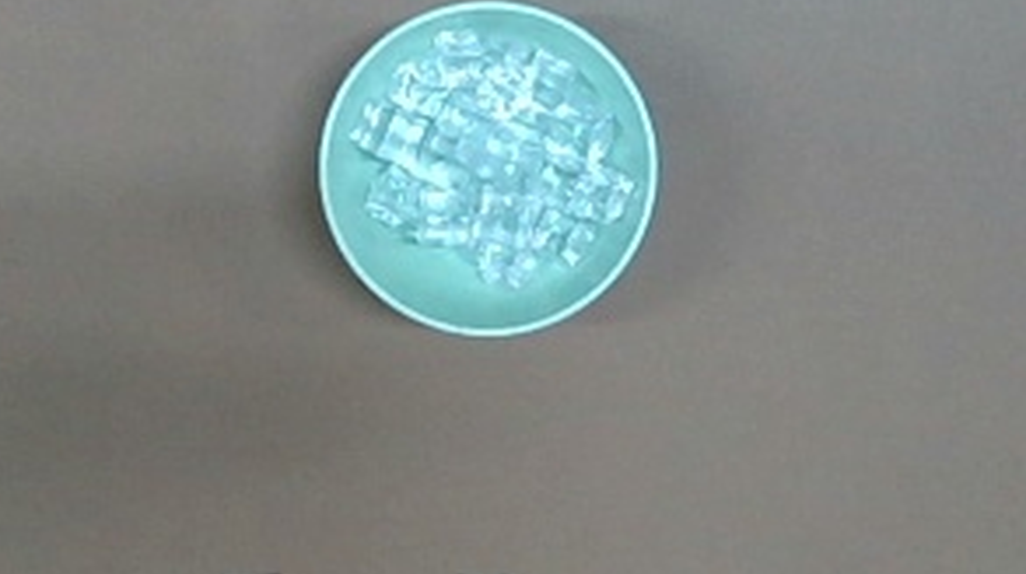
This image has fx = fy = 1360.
Q1. Does a 8.6 cm opening suffice to grasp the green bowl located at (362, 232) across its width?
Options: No | Yes
A1. No

